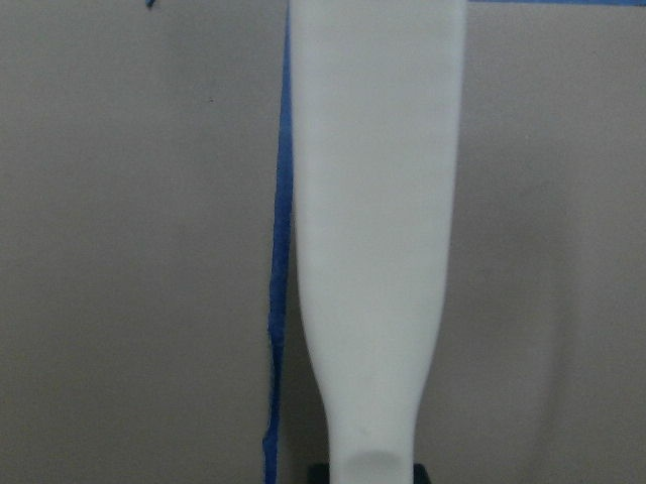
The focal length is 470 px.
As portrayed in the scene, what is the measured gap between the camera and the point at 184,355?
272 millimetres

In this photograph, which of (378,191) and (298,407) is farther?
(298,407)

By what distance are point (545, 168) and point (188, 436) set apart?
0.25 m

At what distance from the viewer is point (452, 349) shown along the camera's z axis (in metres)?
0.26

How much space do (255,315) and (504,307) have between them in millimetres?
140

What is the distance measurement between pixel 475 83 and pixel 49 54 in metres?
0.25

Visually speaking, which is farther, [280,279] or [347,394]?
[280,279]

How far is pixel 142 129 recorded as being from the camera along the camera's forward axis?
0.27m

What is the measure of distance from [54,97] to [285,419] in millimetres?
232

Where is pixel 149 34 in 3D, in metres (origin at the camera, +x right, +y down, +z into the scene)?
(-0.101, -0.119, 0.270)

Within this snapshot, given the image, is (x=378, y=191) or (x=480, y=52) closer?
(x=378, y=191)

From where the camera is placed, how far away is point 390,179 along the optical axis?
128 mm

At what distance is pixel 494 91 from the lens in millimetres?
259

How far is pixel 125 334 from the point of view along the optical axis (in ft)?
0.90

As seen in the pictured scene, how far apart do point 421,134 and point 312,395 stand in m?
0.18

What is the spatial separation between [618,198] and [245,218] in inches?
8.18

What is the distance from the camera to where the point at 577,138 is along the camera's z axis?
10.14 inches

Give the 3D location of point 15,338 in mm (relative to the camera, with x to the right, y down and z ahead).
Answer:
(-184, 58, 277)

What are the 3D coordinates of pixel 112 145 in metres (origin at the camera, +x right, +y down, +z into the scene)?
(-0.123, -0.055, 0.272)

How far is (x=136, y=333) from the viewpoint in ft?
0.90

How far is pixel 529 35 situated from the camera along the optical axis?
0.846ft
